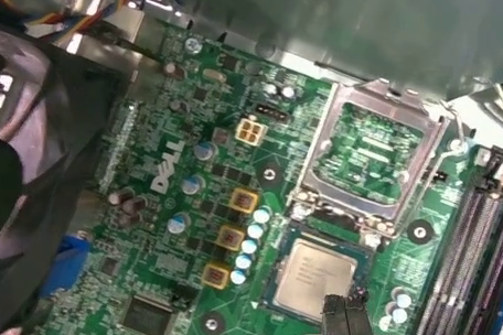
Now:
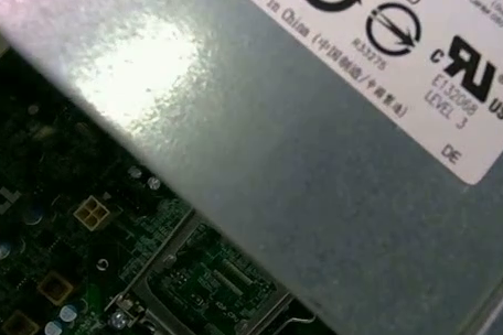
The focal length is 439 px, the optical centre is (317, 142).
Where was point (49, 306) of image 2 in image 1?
[244, 216]
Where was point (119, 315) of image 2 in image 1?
[298, 208]
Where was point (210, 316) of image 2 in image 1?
[369, 186]
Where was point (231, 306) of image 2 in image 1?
[383, 173]
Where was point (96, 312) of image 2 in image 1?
[279, 212]
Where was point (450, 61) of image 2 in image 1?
out of view
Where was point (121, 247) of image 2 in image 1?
[278, 156]
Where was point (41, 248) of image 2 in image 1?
[217, 178]
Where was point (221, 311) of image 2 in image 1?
[376, 179]
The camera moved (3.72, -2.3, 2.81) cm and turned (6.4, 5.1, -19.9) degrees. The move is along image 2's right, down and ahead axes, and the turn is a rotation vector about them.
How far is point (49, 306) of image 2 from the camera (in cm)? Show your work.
Same point in image 1: (244, 216)
Lens distortion: small
Corrected for the turn = (244, 216) rotated by (-6.4, -5.1, 19.9) degrees = (171, 231)
Disparity in x = 171 - 49 = 122 px
Pixels from centre = 171 - 317 = -146 px
Depth = (focal length * move right - pixels from centre * move ahead) / disparity = (439 * 3.72 - (-146) * 2.81) / 122 = (1633.08 - (-410.26)) / 122 = 2043.34 / 122 = 16.7 cm
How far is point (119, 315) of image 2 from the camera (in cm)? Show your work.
Same point in image 1: (298, 208)
Lens distortion: small
Corrected for the turn = (298, 208) rotated by (-6.4, -5.1, 19.9) degrees = (228, 241)
Disparity in x = 228 - 119 = 109 px
Pixels from centre = 228 - 317 = -89 px
Depth = (focal length * move right - pixels from centre * move ahead) / disparity = (439 * 3.72 - (-89) * 2.81) / 109 = (1633.08 - (-250.09)) / 109 = 1883.17 / 109 = 17.3 cm
